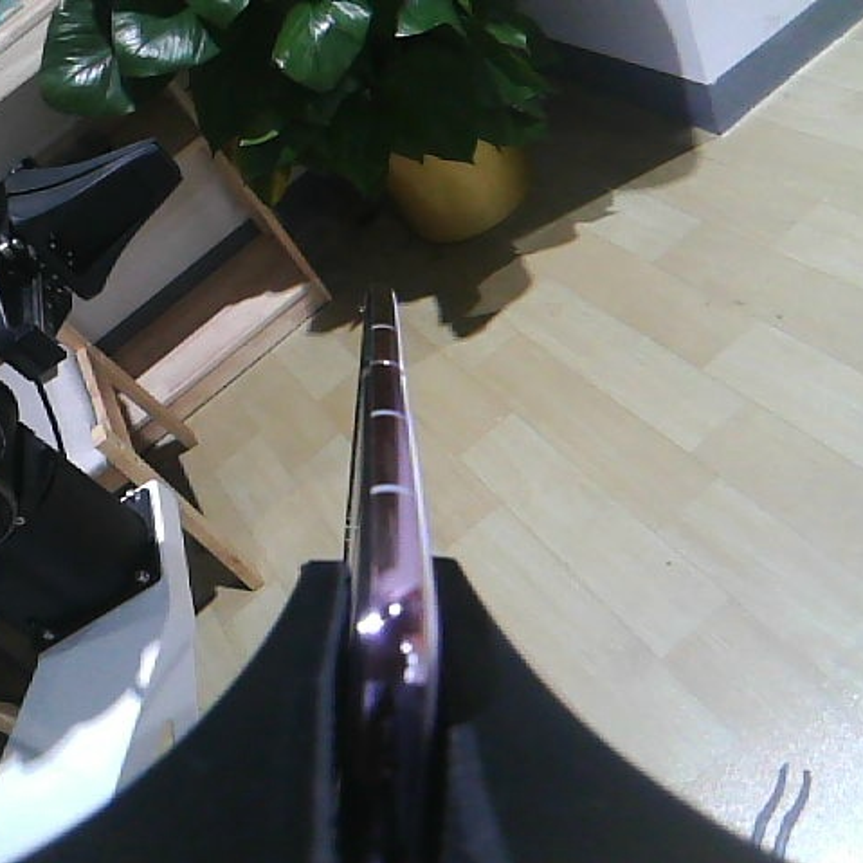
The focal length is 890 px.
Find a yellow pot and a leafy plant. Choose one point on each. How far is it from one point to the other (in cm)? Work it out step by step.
Yellow pot: pixel (456, 190), depth ≈ 175.7 cm
Leafy plant: pixel (328, 54), depth ≈ 120.1 cm
Difference across the image ≈ 22.3 cm
Depth difference = 175.7 - 120.1 = 55.6 cm
Distance = √(difference across the image² + depth difference²) = √(22.3² + 55.6²) = 59.9 cm
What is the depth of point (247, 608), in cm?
153.9
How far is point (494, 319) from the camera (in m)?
1.693
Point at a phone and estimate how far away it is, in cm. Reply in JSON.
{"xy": [384, 453], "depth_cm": 12.7}
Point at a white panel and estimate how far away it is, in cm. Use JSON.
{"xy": [94, 705], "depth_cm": 54.1}
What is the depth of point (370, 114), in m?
1.504
